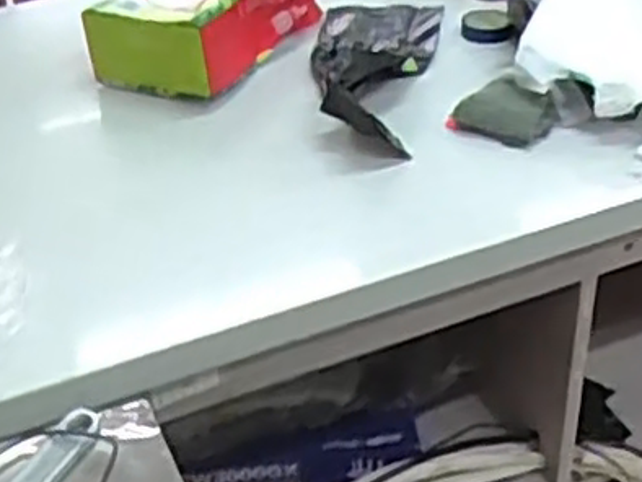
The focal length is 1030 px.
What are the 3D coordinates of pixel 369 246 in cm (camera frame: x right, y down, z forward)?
(4.8, 0.5, 105.3)

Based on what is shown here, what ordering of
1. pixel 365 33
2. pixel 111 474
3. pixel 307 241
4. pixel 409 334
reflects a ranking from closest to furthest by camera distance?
pixel 111 474
pixel 409 334
pixel 307 241
pixel 365 33

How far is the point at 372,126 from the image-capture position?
3.440ft

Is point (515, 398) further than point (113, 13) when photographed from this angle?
Yes

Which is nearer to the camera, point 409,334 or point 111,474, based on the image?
point 111,474

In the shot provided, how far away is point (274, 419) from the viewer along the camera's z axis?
4.023 feet

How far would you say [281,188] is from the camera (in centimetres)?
105.0

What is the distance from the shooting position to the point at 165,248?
1113 millimetres

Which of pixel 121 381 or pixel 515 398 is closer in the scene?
pixel 121 381

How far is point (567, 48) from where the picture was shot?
3.438ft

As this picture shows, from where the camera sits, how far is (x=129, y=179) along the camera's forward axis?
42.44 inches

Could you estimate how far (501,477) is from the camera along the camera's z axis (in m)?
1.193

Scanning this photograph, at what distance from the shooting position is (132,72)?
1.124 meters

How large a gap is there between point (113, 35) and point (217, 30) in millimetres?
117

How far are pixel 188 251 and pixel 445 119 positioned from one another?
30.7cm

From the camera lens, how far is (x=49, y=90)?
3.801 ft

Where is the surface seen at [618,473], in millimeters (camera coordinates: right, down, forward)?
(339, 264, 1240)

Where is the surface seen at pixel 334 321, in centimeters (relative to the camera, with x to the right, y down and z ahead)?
(1.1, 6.9, 90.7)

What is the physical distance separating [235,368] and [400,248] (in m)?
0.240

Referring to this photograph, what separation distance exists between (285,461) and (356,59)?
0.470 metres

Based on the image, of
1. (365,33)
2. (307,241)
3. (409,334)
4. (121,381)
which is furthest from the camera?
(365,33)

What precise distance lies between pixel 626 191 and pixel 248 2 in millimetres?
461

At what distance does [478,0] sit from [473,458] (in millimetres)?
563
